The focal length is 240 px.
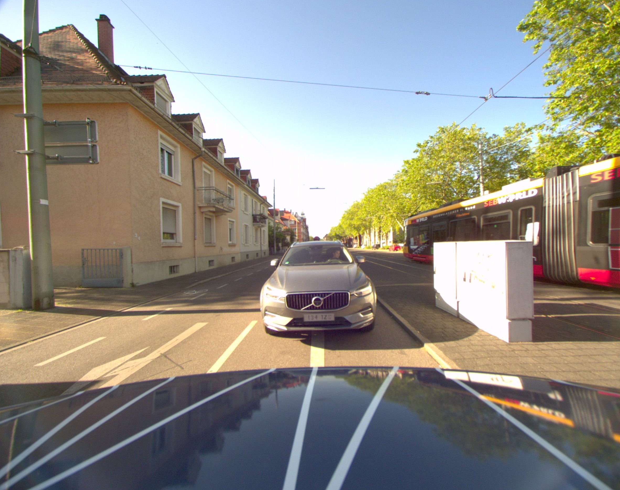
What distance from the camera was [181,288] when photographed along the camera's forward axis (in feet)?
32.8

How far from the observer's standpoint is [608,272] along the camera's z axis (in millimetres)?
5361

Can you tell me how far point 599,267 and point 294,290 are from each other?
7.47m

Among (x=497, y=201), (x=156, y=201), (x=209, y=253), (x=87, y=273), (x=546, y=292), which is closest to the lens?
(x=546, y=292)

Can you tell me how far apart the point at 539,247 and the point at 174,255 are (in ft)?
48.3

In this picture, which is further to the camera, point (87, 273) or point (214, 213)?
point (214, 213)

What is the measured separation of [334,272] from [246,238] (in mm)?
21518

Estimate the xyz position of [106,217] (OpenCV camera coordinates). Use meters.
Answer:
(-7.85, -1.07, 9.46)

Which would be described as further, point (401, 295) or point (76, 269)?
point (76, 269)

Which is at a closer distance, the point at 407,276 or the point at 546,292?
the point at 546,292

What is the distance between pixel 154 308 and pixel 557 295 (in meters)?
11.3

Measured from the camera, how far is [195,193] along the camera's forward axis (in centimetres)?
1426

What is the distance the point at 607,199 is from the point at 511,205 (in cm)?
268

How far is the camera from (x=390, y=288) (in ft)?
26.4

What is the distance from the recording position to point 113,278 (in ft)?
30.8

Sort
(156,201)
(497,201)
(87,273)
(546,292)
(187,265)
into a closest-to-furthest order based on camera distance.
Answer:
(546,292) < (497,201) < (87,273) < (156,201) < (187,265)

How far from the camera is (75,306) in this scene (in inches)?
276

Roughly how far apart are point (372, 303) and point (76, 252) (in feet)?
38.1

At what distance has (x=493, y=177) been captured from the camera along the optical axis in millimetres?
28385

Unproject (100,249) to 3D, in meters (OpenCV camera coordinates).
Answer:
(-8.12, 0.17, 9.49)

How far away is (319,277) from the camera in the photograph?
4.29 meters

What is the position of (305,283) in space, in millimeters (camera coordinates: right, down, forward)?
(-67, 641, 3948)

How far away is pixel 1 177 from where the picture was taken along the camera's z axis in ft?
31.3
